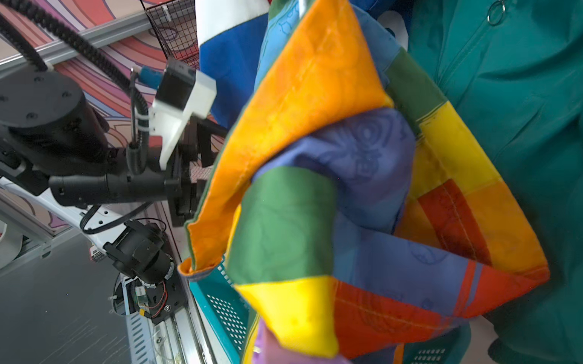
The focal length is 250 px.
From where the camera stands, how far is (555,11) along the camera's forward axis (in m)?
0.193

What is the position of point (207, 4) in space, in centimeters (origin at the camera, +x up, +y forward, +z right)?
(15.7, 23.6, -8.0)

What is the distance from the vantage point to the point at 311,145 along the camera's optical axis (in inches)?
3.15

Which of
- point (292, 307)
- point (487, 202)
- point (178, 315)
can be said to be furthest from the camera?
point (178, 315)

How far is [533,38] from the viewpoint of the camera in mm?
212

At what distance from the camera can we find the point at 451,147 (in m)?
0.164

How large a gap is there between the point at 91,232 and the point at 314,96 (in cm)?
49.0

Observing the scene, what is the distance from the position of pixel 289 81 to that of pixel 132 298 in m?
0.623

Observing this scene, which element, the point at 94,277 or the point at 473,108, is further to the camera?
the point at 94,277

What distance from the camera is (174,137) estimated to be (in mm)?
234

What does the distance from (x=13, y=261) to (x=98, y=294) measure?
0.310 meters

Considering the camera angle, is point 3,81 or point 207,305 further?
point 207,305

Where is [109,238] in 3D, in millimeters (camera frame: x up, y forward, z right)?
(-92, 439, -319)

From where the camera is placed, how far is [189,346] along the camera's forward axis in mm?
461

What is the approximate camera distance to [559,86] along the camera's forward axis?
20.0 cm

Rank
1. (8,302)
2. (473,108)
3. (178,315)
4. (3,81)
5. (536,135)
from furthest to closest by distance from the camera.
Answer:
(8,302)
(178,315)
(473,108)
(536,135)
(3,81)

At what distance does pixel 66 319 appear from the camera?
523 mm

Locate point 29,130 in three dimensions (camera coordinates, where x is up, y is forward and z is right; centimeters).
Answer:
(3.5, 17.6, -18.7)

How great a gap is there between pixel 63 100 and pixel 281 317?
229 millimetres

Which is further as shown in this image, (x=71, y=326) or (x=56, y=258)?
(x=56, y=258)

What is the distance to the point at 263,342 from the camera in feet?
0.221

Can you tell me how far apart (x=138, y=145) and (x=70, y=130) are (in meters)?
0.051

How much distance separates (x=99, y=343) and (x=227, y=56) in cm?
55.7
